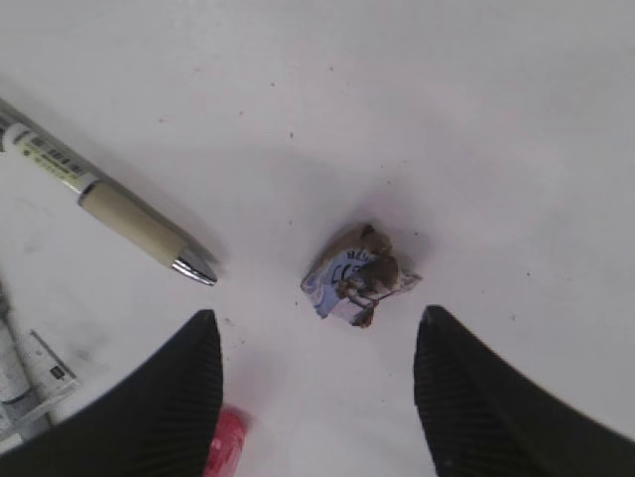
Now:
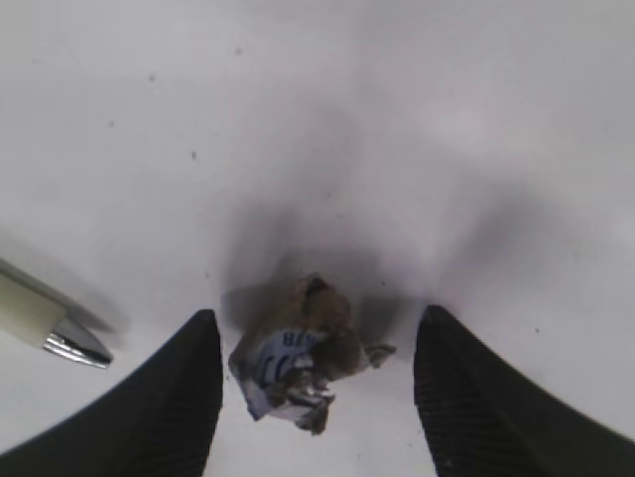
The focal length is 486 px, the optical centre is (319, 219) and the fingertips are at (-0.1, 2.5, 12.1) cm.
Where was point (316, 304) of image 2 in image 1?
[369, 237]
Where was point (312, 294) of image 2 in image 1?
[366, 234]
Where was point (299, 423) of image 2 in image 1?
[351, 322]
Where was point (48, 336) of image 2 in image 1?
[175, 259]
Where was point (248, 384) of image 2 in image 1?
[319, 289]
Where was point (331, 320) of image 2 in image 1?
[379, 249]
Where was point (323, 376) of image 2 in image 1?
[372, 289]
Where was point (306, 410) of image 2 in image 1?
[358, 310]
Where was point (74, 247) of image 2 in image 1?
[200, 196]
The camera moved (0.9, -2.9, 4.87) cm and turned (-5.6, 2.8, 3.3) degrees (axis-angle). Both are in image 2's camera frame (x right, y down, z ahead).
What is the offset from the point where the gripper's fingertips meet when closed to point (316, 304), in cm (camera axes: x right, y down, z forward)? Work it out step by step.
Match in image 1: (369, 237)
Lens distortion: small
Corrected for the turn = (369, 237) rotated by (5.6, -2.8, -3.3) degrees = (345, 187)
Shift in y = 187 − 304 = -117 px
Pixels from centre = 187 − 219 = -32 px
Depth = (focal length × move down − pixels from centre × move ahead) ÷ shift = (486 × (-2.9) − (-32) × 4.87) ÷ (-117) = (-1409.4 − (-155.84)) ÷ (-117) = -1253.56 ÷ (-117) = 10.7 cm
Right of the camera = (x − centre x) × depth ÷ focal length = (316 − 319) × 10.7 ÷ 486 = -0.1 cm
Down from the camera = (y − centre y) × depth ÷ focal length = (304 − 219) × 10.7 ÷ 486 = 1.9 cm
Offset = (right, down, depth) − fingertips = (-0.1, 1.9, 10.7) − (-0.1, 2.5, 12.1) = (0.0, -0.6, -1.4) cm
Between the fingers? maybe
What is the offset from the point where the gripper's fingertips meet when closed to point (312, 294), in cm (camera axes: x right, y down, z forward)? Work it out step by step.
Match in image 1: (366, 234)
Lens distortion: small
Corrected for the turn = (366, 234) rotated by (5.6, -2.8, -3.3) degrees = (342, 184)
Shift in y = 184 − 294 = -110 px
Pixels from centre = 184 − 219 = -35 px
Depth = (focal length × move down − pixels from centre × move ahead) ÷ shift = (486 × (-2.9) − (-35) × 4.87) ÷ (-110) = (-1409.4 − (-170.45)) ÷ (-110) = -1238.95 ÷ (-110) = 11.3 cm
Right of the camera = (x − centre x) × depth ÷ focal length = (312 − 319) × 11.3 ÷ 486 = -0.2 cm
Down from the camera = (y − centre y) × depth ÷ focal length = (294 − 219) × 11.3 ÷ 486 = 1.7 cm
Offset = (right, down, depth) − fingertips = (-0.2, 1.7, 11.3) − (-0.1, 2.5, 12.1) = (-0.1, -0.8, -0.8) cm
Between the fingers? maybe
